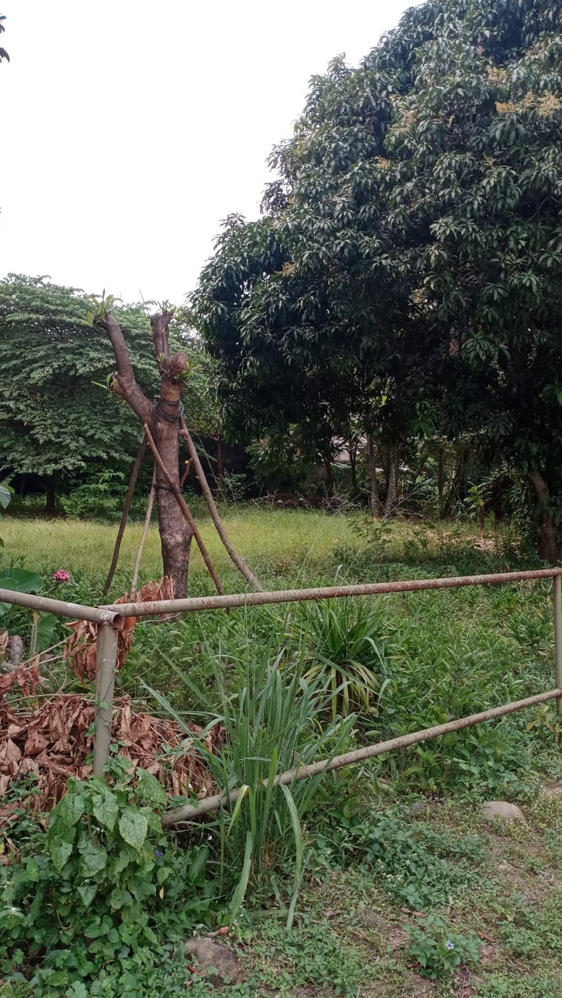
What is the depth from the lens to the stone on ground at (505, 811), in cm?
277.5
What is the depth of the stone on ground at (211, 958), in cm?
181.9
